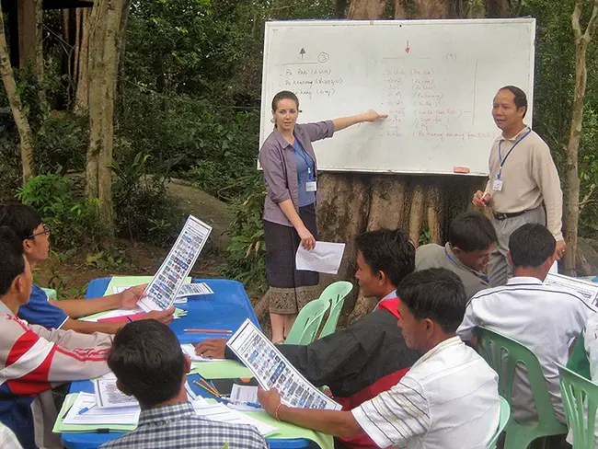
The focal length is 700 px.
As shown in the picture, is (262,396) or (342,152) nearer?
(262,396)

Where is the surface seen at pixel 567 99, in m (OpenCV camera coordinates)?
(2.37, -1.10, 6.18)

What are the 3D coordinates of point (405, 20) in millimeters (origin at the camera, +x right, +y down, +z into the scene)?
(728, -1396, 4785)

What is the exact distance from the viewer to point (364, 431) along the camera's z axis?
2.02m

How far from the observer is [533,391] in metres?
2.67

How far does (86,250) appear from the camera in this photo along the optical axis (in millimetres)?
6957

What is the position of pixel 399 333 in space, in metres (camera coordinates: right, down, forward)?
(0.34, 0.36, 2.33)

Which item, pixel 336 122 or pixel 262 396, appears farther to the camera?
pixel 336 122

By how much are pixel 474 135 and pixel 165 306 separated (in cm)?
253

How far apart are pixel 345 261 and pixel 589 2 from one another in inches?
126

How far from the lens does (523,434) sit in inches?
109

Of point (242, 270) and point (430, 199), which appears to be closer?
point (430, 199)

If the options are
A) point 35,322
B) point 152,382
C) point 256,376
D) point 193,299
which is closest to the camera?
point 152,382

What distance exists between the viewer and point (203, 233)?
3205mm

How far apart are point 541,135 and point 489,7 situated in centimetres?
139

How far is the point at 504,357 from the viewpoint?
2.72 m

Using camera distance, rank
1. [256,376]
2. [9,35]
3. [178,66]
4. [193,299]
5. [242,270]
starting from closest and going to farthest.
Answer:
[256,376] → [193,299] → [242,270] → [9,35] → [178,66]

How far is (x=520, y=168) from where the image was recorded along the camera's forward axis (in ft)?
13.3

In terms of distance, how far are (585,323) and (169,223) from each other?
19.3ft

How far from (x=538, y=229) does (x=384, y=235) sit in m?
0.76

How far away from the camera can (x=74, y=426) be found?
81.1 inches

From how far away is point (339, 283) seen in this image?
11.4 feet

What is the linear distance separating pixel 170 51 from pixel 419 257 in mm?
11943
